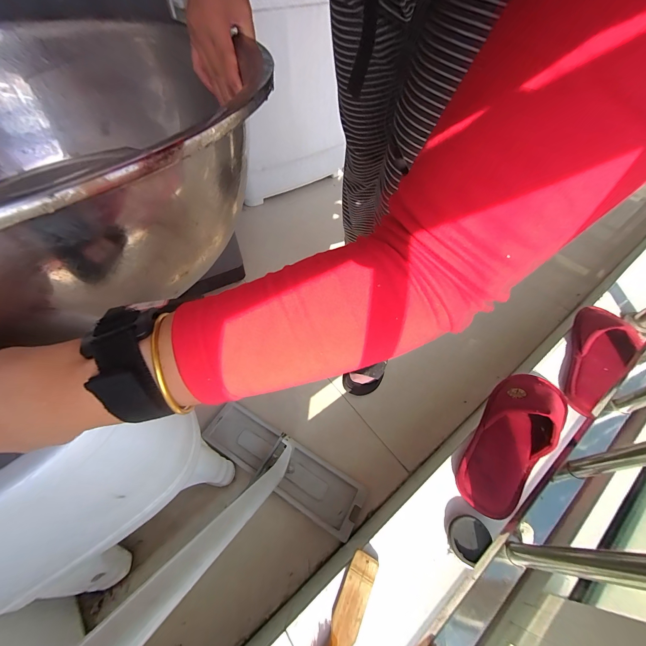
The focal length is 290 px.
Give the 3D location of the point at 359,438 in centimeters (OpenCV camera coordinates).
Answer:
(9.5, 30.2, 75.5)

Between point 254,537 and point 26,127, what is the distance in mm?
876

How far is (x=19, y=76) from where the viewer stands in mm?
433

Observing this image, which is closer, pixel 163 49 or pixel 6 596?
pixel 6 596

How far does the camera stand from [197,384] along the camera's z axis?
0.149 meters

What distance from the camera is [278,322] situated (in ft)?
0.477

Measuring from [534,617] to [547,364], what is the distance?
43.2cm

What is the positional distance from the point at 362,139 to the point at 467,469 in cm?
63.4

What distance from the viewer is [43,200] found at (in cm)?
13.6

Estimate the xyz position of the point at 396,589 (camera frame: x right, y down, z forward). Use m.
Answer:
(0.107, 0.389, 0.422)

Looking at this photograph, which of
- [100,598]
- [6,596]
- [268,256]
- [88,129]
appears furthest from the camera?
[268,256]

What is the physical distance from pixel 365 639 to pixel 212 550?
0.814ft

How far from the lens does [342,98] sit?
0.555 meters

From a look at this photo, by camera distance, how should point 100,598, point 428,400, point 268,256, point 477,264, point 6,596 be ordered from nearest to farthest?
point 477,264, point 6,596, point 100,598, point 428,400, point 268,256

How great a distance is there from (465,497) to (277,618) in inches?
17.33

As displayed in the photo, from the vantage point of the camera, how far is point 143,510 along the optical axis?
43.6cm

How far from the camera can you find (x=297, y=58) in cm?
105.5

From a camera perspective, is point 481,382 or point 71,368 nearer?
point 71,368

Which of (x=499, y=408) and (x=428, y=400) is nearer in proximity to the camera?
(x=499, y=408)

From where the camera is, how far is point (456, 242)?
13.2 cm

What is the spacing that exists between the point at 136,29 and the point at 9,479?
1.830ft

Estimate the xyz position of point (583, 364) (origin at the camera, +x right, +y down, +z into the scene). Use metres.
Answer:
(0.528, 0.084, 0.587)

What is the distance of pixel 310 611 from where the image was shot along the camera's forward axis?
1.255 feet
